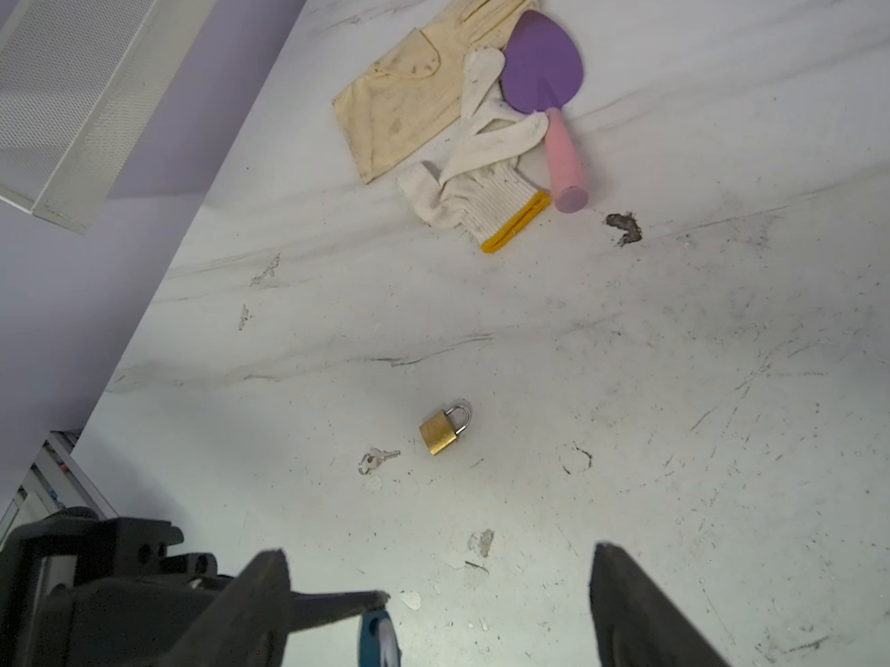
Checking: how far is the brass padlock from my camera right now? Measure in centimeters. Answer in a sentence. The distance from the camera to the brass padlock comes out to 36.0 centimetres.
how far sideways is the brass padlock from the tool tip
Measure in centimeters. Answer in a sentence. The lateral shift required before the jaws line up with the brass padlock is 0.8 centimetres right.
